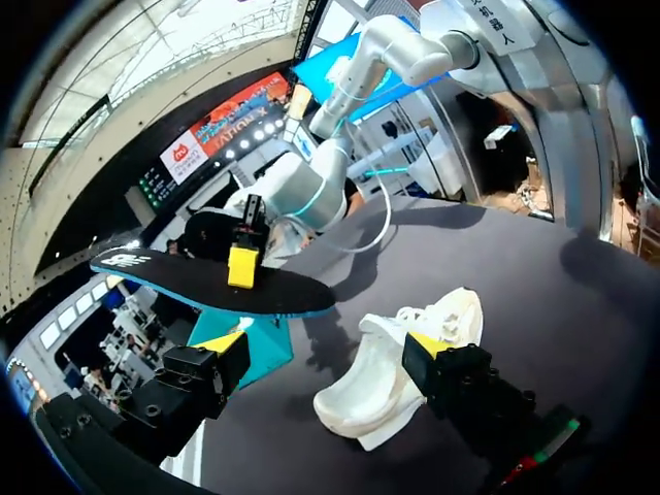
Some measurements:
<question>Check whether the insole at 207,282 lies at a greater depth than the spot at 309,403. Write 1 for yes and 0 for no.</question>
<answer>0</answer>
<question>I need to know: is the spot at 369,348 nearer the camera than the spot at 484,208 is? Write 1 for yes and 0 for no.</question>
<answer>1</answer>
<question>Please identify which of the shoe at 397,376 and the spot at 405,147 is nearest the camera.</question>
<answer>The shoe at 397,376.</answer>
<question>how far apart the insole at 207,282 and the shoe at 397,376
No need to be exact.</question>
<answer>219 millimetres.</answer>
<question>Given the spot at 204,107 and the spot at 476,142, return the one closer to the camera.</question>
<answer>The spot at 476,142.</answer>
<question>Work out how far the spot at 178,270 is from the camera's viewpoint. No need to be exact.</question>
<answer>158 millimetres.</answer>
